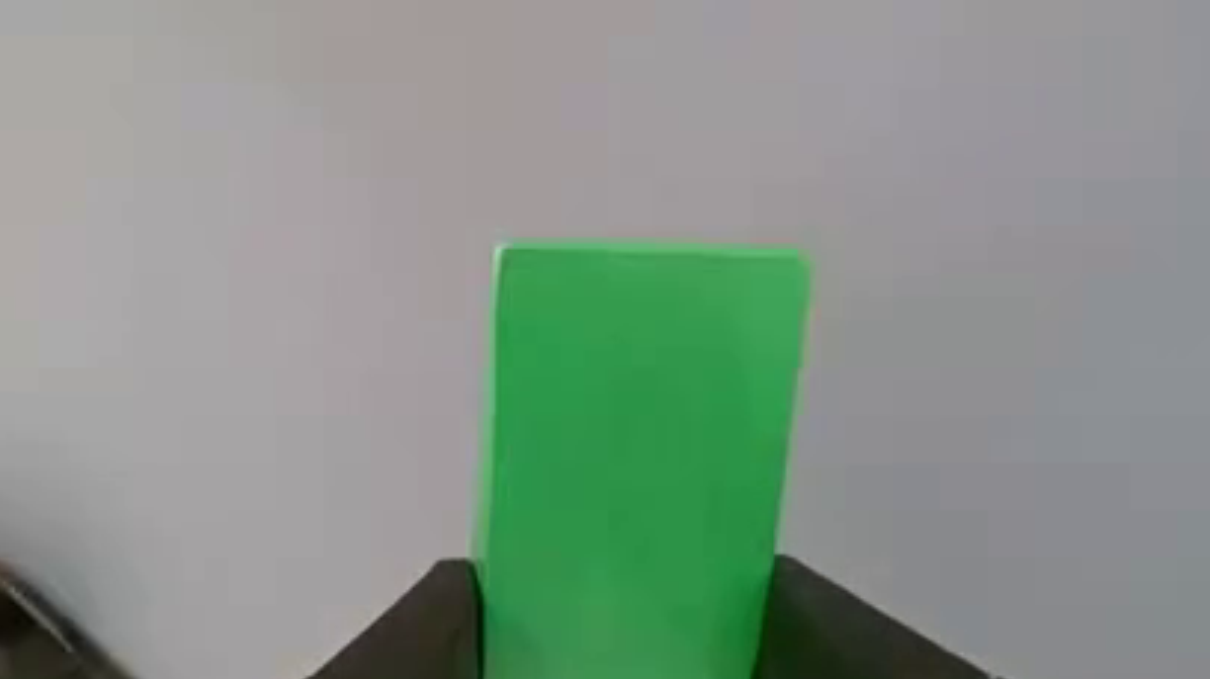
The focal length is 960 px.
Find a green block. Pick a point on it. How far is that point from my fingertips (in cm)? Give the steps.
Where the fingertips would meet: pixel (610, 593), depth ≈ 10.9 cm
Green block: pixel (648, 333), depth ≈ 9.1 cm
Ahead = object depth - fingertip depth = 9.1 - 10.9 = -1.8 cm
Right of the fingertips ≈ 0.2 cm
Down from the fingertips ≈ -2.8 cm
Total distance = sqrt(ahead^2 + right^2 + down^2) = sqrt((-1.8)^2 + 0.2^2 + (-2.8)^2) = 3.3 cm
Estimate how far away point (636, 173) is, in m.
0.202
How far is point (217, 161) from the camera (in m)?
0.255
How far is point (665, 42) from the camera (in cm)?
19.4
